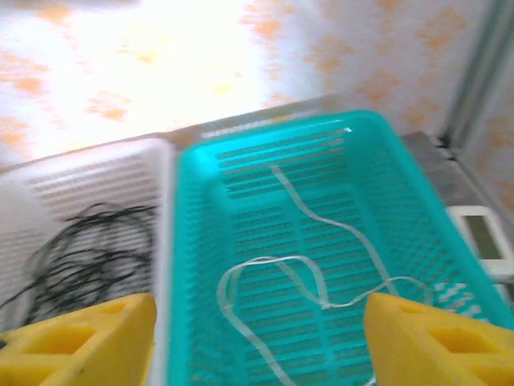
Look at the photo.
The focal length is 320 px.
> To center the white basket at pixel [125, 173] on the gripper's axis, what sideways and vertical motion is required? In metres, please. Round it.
0.19m to the left, then 0.10m down
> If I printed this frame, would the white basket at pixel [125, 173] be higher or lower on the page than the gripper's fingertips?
higher
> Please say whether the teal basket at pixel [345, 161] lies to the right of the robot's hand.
yes
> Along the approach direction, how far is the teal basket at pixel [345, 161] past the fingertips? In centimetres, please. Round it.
~34cm
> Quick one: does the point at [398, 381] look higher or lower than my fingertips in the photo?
lower
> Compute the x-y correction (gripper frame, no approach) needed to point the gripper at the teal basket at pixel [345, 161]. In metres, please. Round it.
0.12m to the right, then 0.08m down
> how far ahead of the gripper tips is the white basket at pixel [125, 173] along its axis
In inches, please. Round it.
~14in
